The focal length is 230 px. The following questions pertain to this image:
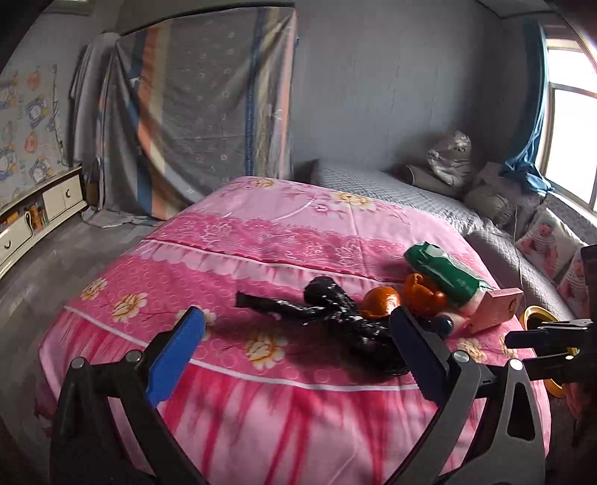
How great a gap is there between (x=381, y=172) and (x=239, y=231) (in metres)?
1.79

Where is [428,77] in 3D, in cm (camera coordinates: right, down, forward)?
(118.6, -149.8, 142.7)

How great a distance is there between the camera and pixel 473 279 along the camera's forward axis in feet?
0.81

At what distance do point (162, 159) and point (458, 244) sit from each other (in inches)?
68.55

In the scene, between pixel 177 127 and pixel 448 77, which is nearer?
pixel 177 127

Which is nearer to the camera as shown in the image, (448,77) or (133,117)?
(133,117)

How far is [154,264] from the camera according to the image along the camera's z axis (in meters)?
0.28

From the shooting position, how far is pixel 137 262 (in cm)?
28.0

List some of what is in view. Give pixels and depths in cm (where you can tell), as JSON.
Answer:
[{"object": "white drawer cabinet", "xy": [37, 209]}, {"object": "grey quilted sofa", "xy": [410, 194]}, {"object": "hanging cloth", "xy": [209, 112], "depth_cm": 123.7}, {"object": "crumpled black plastic bag", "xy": [336, 313], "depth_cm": 21.5}, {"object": "green packet", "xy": [444, 272], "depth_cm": 28.7}, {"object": "bin", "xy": [537, 313]}]

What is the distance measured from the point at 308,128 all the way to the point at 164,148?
1.16 meters

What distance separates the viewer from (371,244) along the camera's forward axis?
41.9 centimetres

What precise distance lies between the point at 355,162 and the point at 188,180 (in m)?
1.38

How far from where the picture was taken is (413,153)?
181.0 cm

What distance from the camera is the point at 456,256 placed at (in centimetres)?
41.7

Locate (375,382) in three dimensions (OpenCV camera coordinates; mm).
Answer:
(73, 134, 181)

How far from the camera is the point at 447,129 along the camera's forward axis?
5.412 ft

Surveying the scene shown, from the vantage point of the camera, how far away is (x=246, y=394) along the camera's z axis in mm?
159
